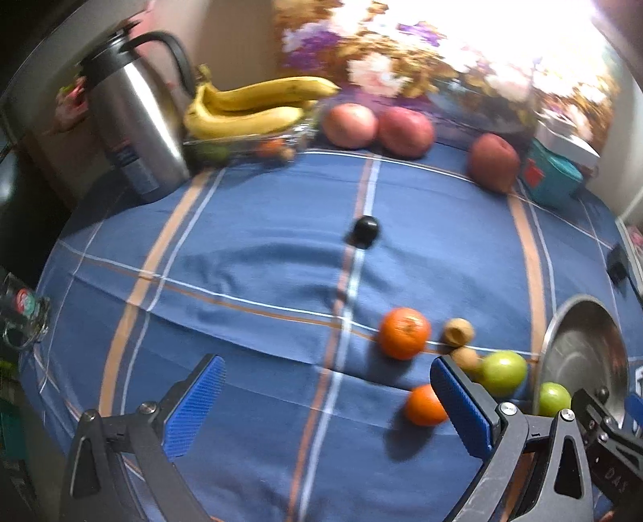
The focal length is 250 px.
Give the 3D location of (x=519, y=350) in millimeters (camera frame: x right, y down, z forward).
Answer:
(186, 65, 177)

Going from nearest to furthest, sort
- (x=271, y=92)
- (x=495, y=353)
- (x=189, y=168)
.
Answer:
(x=495, y=353)
(x=271, y=92)
(x=189, y=168)

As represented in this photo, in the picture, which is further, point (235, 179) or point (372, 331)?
point (235, 179)

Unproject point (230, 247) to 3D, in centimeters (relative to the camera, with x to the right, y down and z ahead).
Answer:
(-9.8, -3.6, 24.1)

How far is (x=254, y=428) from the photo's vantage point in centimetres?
16.7

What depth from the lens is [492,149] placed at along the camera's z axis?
22.4 cm

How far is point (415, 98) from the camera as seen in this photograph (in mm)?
271

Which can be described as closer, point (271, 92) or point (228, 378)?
point (228, 378)

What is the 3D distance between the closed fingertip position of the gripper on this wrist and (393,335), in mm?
62

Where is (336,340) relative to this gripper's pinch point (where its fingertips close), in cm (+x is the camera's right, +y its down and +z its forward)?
(0.9, 1.2, 6.4)

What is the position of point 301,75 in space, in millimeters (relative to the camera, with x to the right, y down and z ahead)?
(-37, -315, 275)

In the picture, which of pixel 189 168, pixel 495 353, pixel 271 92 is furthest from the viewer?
pixel 189 168

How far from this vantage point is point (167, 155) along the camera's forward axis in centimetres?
25.7

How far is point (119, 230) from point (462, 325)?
0.453 m

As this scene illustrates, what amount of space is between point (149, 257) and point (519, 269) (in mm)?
430

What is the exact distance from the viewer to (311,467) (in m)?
0.151

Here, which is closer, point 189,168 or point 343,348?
point 343,348

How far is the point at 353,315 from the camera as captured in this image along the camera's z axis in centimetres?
20.3

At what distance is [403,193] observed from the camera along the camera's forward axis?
26.3cm

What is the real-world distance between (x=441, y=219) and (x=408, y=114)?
154 mm

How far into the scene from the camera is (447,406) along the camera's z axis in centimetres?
8.6

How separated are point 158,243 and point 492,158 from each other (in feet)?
1.419

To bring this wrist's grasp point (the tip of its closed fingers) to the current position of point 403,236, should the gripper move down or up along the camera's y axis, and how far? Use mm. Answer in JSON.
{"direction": "up", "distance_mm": 81}

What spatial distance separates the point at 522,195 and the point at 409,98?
0.222 metres

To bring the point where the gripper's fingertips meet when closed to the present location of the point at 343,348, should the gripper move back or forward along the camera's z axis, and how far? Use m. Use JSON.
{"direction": "forward", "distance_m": 0.060}

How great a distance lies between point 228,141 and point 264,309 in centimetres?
21.9

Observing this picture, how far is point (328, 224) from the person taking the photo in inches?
9.74
